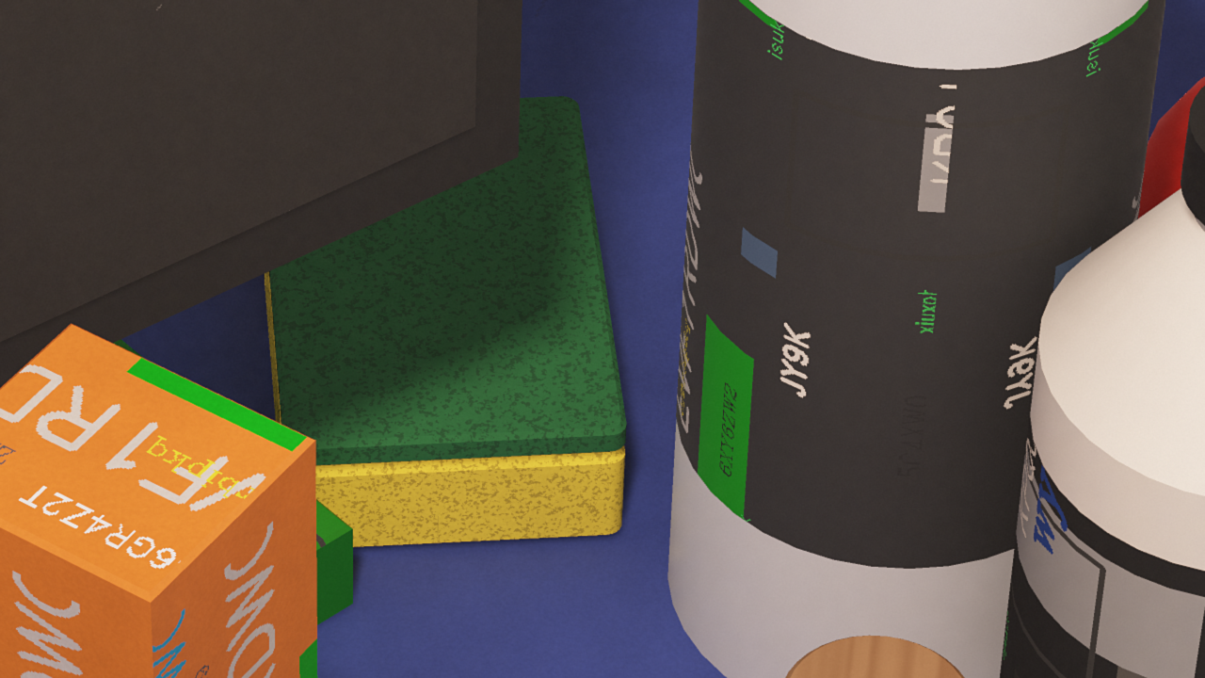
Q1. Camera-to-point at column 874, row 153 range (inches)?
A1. 33.8 inches

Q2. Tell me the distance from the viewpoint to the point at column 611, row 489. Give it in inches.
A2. 38.2 inches

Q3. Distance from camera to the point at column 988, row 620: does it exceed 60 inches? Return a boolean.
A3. false

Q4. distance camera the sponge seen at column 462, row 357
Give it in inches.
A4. 38.3 inches

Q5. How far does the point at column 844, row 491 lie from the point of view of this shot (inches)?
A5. 35.8 inches

